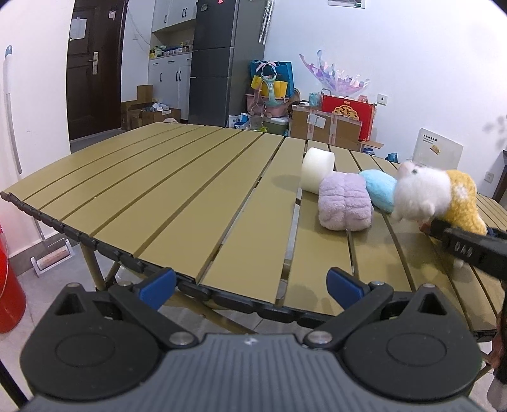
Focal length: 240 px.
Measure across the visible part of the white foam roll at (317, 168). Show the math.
True size ~ 5.8 cm
Endpoints: (311, 192), (322, 149)
Size in the image = sqrt((322 - 311)**2 + (192 - 149)**2) = 44 px
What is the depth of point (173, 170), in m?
0.340
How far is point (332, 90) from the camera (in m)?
1.805
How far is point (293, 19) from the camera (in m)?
1.780
